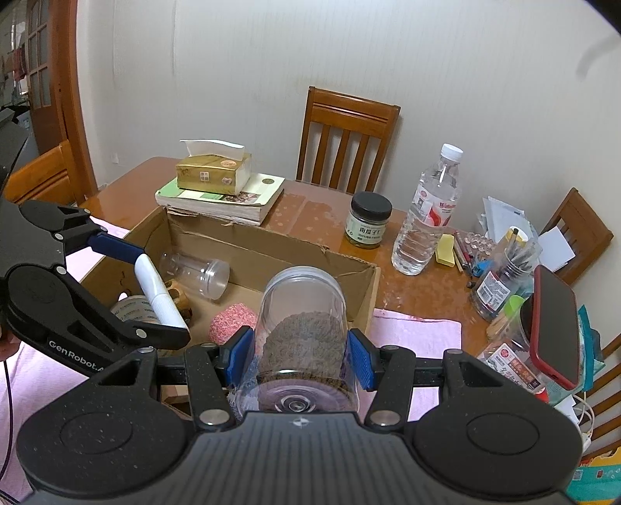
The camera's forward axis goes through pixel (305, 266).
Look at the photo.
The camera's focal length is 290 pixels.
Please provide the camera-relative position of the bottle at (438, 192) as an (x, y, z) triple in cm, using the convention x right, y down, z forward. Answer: 19.5, -10.5, 36.6
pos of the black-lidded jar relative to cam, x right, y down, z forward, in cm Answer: 11.7, -9.3, 45.7
